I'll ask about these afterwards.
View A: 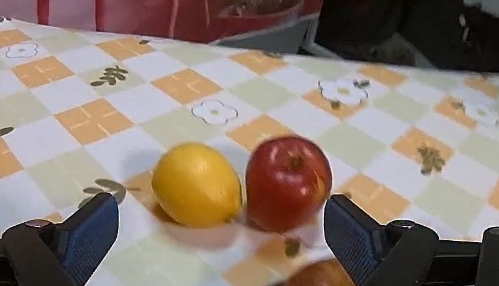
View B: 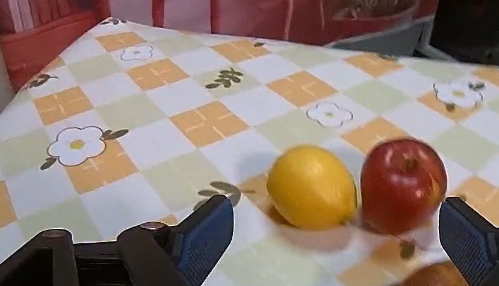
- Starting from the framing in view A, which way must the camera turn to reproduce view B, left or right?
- Left
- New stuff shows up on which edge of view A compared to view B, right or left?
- Right
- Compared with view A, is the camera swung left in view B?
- Yes
